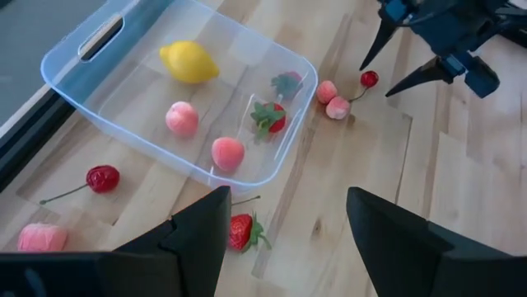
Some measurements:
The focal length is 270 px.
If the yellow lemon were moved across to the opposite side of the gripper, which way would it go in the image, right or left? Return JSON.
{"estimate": "right"}
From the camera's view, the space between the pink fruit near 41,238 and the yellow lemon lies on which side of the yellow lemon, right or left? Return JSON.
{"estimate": "left"}
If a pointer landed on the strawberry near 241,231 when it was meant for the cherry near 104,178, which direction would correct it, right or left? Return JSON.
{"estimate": "left"}
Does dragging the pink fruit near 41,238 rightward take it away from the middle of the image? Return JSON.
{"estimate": "no"}
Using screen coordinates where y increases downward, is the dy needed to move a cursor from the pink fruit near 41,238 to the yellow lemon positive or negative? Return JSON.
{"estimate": "negative"}
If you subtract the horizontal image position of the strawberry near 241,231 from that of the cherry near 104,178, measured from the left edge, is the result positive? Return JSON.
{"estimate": "no"}
